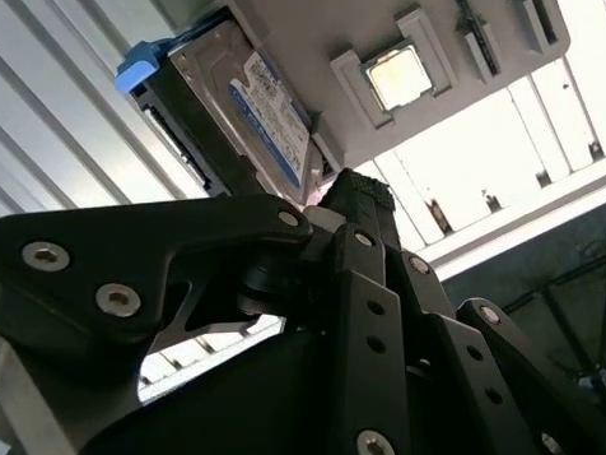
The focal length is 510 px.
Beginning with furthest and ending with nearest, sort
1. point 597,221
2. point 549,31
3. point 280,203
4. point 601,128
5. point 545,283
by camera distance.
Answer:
point 545,283, point 597,221, point 601,128, point 549,31, point 280,203

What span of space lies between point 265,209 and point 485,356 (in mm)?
56

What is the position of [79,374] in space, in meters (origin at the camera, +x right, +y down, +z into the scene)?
(-0.032, 0.021, 0.074)

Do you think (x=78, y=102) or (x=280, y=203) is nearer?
(x=280, y=203)

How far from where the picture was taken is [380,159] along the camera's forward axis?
1.198 ft

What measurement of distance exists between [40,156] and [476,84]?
1.039 feet

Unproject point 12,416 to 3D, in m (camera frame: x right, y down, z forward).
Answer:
(-0.043, 0.028, 0.076)

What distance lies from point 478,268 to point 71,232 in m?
1.41

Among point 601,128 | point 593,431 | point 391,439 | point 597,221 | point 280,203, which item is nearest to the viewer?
point 391,439

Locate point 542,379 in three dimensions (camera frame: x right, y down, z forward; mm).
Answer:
(51, 32, 104)

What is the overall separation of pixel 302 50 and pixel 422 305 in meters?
0.25

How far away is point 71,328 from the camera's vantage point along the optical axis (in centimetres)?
7.0

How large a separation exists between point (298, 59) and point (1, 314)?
0.28 meters

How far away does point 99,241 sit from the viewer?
84 mm

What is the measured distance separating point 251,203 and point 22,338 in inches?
2.16

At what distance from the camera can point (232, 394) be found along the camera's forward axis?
2.92 inches

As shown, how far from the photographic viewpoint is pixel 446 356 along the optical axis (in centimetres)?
9.4

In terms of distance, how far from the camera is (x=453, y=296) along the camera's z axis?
4.701 ft

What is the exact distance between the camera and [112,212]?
0.301ft

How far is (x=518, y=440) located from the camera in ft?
0.26

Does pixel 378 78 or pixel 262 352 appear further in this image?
pixel 378 78

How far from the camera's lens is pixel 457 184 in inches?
14.61

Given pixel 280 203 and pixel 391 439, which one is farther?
pixel 280 203
